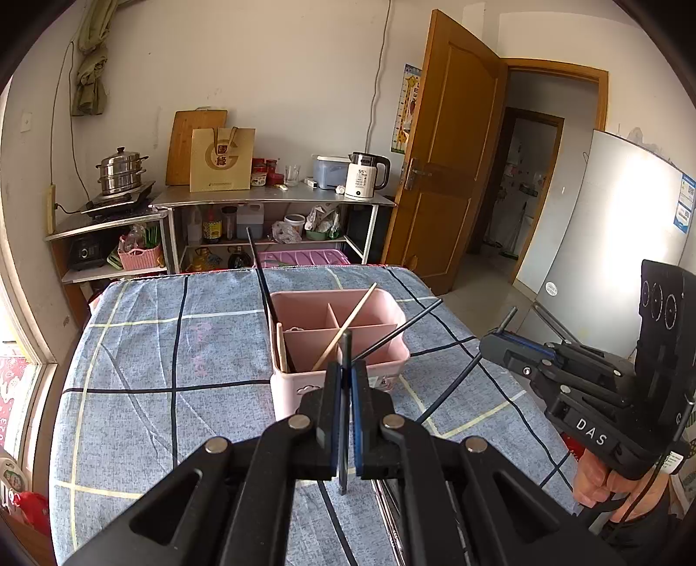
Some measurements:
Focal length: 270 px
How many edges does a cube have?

A cube has twelve edges.

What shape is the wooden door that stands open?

The door is a tall rectangle.

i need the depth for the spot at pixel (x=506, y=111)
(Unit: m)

2.13 m.

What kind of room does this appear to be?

It appears to be a kitchen, with a kettle, a pot and other kitchen items on counters along the wall.

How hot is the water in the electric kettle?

I can't tell the water's temperature from a photo.

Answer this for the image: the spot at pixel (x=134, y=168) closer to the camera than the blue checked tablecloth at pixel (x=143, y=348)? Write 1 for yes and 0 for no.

0

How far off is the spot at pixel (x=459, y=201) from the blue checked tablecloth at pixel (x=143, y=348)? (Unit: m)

1.80 m.

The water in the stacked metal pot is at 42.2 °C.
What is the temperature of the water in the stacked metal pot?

42.2 °C

